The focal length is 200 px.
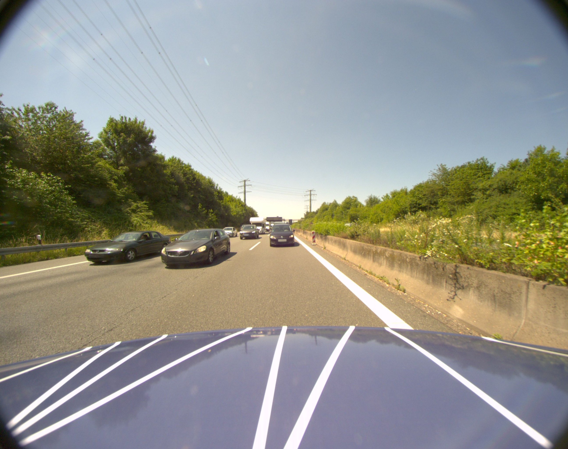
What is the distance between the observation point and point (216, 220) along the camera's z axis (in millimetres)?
50607

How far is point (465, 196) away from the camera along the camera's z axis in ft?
103

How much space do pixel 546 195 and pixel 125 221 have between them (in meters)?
45.4

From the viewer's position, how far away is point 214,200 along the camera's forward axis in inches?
2067

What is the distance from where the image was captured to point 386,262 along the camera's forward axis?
5158 mm

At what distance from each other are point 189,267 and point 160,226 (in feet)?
83.7

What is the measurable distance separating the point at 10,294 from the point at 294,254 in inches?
389

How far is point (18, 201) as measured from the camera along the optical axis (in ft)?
43.3

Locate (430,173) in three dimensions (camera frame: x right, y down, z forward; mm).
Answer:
(26872, -9866, 36864)

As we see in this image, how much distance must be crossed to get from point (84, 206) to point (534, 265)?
30231 mm

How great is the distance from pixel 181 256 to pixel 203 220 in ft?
134

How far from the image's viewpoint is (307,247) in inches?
558

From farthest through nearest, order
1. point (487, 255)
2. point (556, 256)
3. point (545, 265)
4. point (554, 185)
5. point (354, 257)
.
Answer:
point (554, 185) → point (354, 257) → point (487, 255) → point (556, 256) → point (545, 265)

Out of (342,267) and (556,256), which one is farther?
(342,267)

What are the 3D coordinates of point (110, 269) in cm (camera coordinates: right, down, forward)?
(-733, 178, 839)

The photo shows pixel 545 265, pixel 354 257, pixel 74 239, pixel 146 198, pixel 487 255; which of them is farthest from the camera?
pixel 146 198

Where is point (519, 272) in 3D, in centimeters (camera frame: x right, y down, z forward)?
(300, 59, 255)

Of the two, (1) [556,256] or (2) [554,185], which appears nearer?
(1) [556,256]

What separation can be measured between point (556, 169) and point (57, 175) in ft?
167

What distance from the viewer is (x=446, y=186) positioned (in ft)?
112

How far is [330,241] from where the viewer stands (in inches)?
440

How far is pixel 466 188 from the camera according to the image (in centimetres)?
3202

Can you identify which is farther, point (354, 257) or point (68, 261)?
point (68, 261)
